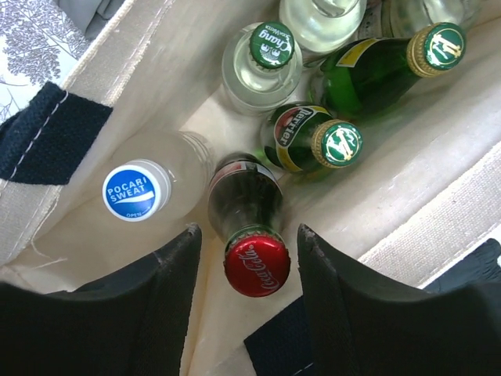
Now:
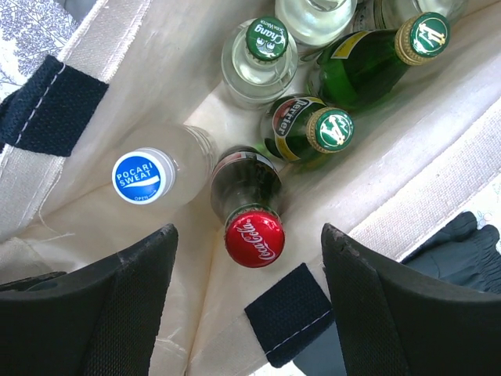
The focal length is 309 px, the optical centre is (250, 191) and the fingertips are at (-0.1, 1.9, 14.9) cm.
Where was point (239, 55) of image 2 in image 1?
[240, 60]
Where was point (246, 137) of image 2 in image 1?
[246, 144]
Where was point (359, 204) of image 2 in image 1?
[368, 228]
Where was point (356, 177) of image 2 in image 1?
[364, 199]
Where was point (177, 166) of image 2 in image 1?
[173, 178]
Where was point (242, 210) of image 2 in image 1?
[243, 234]
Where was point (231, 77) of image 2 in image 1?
[232, 83]
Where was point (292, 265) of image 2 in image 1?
[294, 293]
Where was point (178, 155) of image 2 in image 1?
[175, 167]
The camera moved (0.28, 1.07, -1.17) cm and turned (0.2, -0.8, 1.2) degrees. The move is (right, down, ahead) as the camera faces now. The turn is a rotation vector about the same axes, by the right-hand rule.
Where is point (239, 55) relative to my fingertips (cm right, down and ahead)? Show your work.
Same point in image 1: (240, 60)
Lens distortion: small
With the camera's turn undone = (240, 60) rotated by (-0.2, 0.8, -1.2) degrees = (242, 62)
Disparity in y = 62 - 55 = 7 px, too small to triangulate
Depth by eye ≈ 21.5 cm
Right of the camera = (x - centre x) · depth / focal length = (239 - 250) · 21.5 / 309 = -0.8 cm
Down from the camera = (y - centre y) · depth / focal length = (55 - 191) · 21.5 / 309 = -9.5 cm
From the fingertips = (right, down, depth) - fingertips = (-0.8, -9.5, 21.5) - (-0.1, 1.9, 14.9) = (-0.7, -11.4, 6.6) cm
If I closed now, would that point be between the fingertips? no
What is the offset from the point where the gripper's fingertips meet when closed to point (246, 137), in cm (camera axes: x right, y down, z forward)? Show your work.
Same point in image 1: (246, 144)
Lens distortion: small
With the camera's turn undone = (246, 144) rotated by (-0.2, 0.8, -1.2) degrees = (249, 145)
Disparity in y = 145 - 137 = 8 px, too small to triangulate
Depth by eye ≈ 36.5 cm
Right of the camera = (x - centre x) · depth / focal length = (246 - 250) · 36.5 / 309 = -0.5 cm
Down from the camera = (y - centre y) · depth / focal length = (137 - 191) · 36.5 / 309 = -6.4 cm
From the fingertips = (right, down, depth) - fingertips = (-0.5, -6.4, 36.5) - (-0.1, 1.9, 14.9) = (-0.4, -8.3, 21.6) cm
If I closed now, would that point be between the fingertips? no
